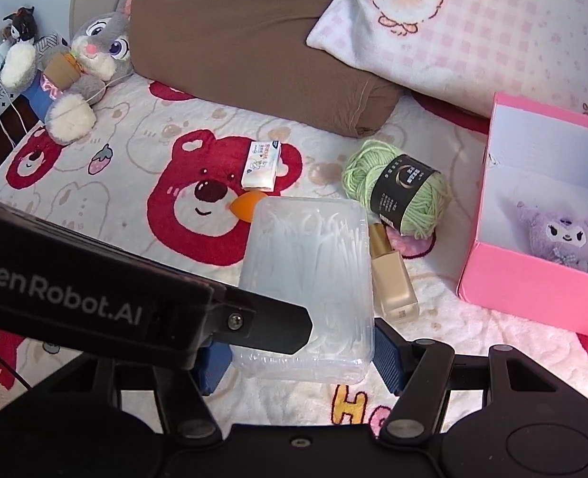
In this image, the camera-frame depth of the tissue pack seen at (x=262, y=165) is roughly 463 millimetres.
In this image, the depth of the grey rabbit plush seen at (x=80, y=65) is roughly 646 millimetres.
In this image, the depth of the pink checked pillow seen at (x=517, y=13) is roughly 308 millimetres.
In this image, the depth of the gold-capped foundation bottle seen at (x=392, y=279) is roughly 326 millimetres.
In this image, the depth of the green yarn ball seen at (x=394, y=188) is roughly 338 millimetres.
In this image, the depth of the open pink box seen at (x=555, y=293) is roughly 230 millimetres.
